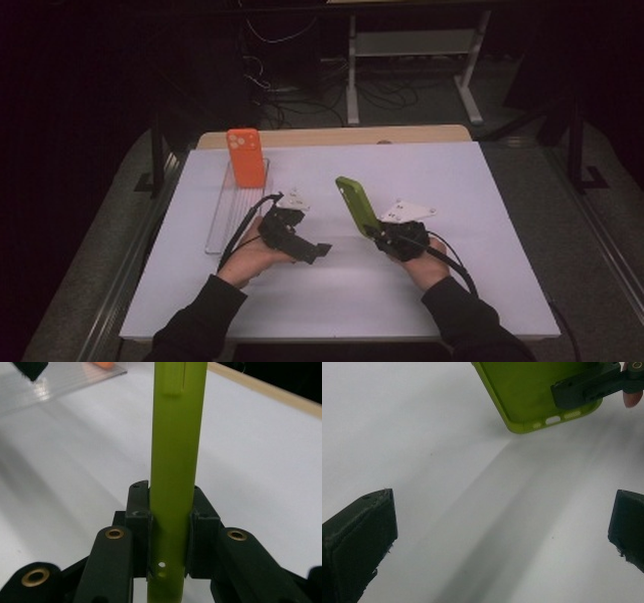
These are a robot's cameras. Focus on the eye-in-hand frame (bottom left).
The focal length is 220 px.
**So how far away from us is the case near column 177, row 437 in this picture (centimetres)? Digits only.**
6.9

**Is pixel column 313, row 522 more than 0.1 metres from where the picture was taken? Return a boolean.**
true

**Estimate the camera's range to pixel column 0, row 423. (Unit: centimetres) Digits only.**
22.6

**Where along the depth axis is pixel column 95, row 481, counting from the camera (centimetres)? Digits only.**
19.3

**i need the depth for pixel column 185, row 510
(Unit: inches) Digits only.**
3.1

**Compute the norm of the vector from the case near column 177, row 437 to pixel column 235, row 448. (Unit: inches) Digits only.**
7.6

